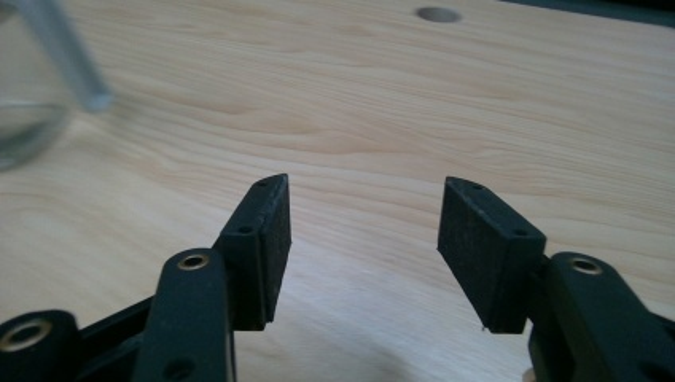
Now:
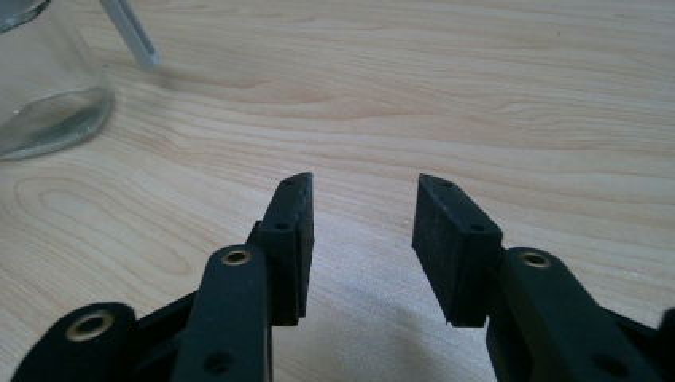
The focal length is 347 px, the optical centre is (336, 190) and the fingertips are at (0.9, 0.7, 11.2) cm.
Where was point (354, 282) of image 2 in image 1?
[344, 315]
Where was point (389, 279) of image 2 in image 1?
[377, 312]
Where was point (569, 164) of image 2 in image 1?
[535, 209]
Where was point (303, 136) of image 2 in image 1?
[292, 167]
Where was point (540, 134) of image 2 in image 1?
[509, 179]
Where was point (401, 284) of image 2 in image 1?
[389, 317]
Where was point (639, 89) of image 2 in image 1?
[591, 145]
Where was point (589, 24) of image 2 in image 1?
[548, 81]
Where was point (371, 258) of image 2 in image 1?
[359, 292]
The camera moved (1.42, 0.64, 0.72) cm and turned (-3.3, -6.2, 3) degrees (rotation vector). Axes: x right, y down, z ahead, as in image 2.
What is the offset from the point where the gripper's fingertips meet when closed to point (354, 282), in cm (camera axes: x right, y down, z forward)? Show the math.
Same point in image 1: (344, 315)
Lens distortion: small
Corrected for the turn = (344, 315) rotated by (3.3, 6.2, -3) degrees = (387, 292)
Disparity in x = 387 - 354 = 33 px
Pixels from centre = 387 - 336 = 51 px
Depth = (focal length × move right - pixels from centre × move ahead) / disparity = (347 × 1.42 - 51 × 0.72) / 33 = (492.74 - 36.72) / 33 = 456.02 / 33 = 13.8 cm
Right of the camera = (x - centre x) × depth / focal length = (354 - 336) × 13.8 / 347 = 0.7 cm
Down from the camera = (y - centre y) × depth / focal length = (282 - 190) × 13.8 / 347 = 3.7 cm
From the fingertips = (right, down, depth) - fingertips = (0.7, 3.7, 13.8) - (0.9, 0.7, 11.2) = (-0.2, 3.0, 2.6) cm
Would the fingertips close on that exact spot? no
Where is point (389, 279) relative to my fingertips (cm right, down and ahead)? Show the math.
Same point in image 1: (377, 312)
Lens distortion: small
Corrected for the turn = (377, 312) rotated by (3.3, 6.2, -3) degrees = (420, 289)
Disparity in x = 420 - 389 = 31 px
Pixels from centre = 420 - 336 = 84 px
Depth = (focal length × move right - pixels from centre × move ahead) / disparity = (347 × 1.42 - 84 × 0.72) / 31 = (492.74 - 60.48) / 31 = 432.26 / 31 = 13.9 cm
Right of the camera = (x - centre x) × depth / focal length = (389 - 336) × 13.9 / 347 = 2.1 cm
Down from the camera = (y - centre y) × depth / focal length = (279 - 190) × 13.9 / 347 = 3.6 cm
From the fingertips = (right, down, depth) - fingertips = (2.1, 3.6, 13.9) - (0.9, 0.7, 11.2) = (1.2, 2.9, 2.7) cm
Would the fingertips close on that exact spot? no
